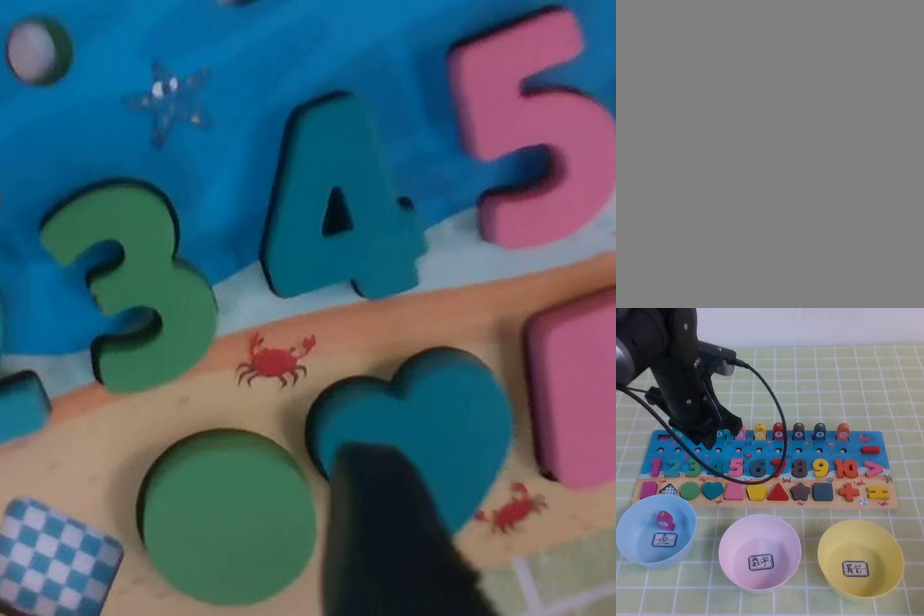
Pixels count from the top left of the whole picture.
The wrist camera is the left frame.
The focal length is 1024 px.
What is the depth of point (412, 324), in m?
0.191
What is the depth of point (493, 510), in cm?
20.3
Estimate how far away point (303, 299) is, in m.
0.190
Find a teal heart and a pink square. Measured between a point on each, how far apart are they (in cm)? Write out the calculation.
Teal heart: pixel (441, 412), depth ≈ 18.9 cm
Pink square: pixel (609, 378), depth ≈ 19.1 cm
Offset across the image ≈ 3.2 cm
Depth offset = 19.1 − 18.9 = 0.2 cm
Total distance = √(offset across the image² + depth offset²) = √(3.2² + 0.2²) = 3.2 cm
